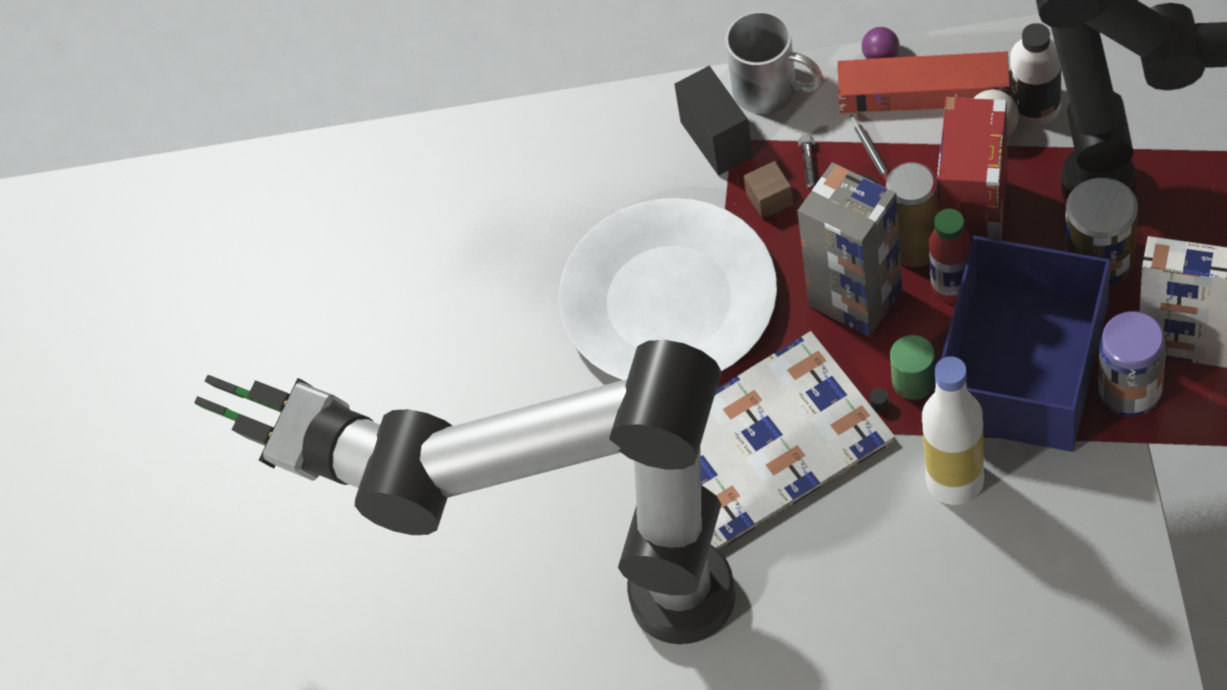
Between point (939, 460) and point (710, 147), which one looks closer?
point (939, 460)

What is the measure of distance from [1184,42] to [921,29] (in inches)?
56.42

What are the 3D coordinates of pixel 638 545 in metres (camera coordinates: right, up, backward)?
(0.024, -0.196, -3.210)

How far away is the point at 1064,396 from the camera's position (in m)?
3.437

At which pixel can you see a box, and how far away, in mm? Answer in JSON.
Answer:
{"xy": [918, 80], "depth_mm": 3614}

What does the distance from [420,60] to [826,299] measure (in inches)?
55.49

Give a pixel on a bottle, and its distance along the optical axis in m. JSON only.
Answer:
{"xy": [953, 437], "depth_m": 3.269}

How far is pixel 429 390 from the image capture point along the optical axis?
3.529 metres

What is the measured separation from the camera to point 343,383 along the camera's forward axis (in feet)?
11.632

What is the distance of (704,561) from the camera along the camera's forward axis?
127.15 inches

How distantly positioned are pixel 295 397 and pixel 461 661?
0.372 meters

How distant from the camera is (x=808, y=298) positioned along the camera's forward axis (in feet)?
11.524

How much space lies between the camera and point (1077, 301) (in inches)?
137.47

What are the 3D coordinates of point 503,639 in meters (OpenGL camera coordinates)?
(-0.113, -0.303, -3.372)

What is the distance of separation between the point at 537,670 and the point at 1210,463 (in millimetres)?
1285

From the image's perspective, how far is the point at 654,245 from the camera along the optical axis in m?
3.582

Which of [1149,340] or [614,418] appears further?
[1149,340]

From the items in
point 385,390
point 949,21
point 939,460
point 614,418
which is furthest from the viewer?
point 949,21

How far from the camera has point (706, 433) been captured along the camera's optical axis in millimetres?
3452
